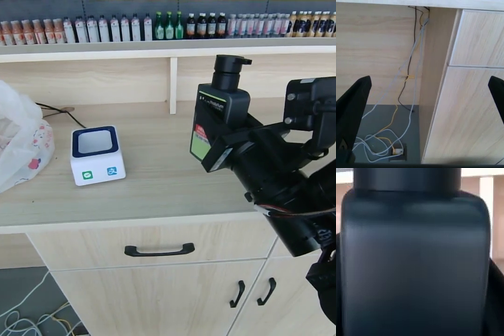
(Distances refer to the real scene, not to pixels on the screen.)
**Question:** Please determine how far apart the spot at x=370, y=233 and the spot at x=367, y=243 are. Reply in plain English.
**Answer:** The real-world distance between the spot at x=370, y=233 and the spot at x=367, y=243 is approximately 2mm.

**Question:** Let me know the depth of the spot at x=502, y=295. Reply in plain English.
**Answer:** The spot at x=502, y=295 appears at a camera distance of 100mm.

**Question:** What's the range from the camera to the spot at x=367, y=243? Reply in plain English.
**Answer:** The camera depth at the spot at x=367, y=243 is 72mm.

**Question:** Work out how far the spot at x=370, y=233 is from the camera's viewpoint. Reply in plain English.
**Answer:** The distance from the camera to the spot at x=370, y=233 is 72mm.

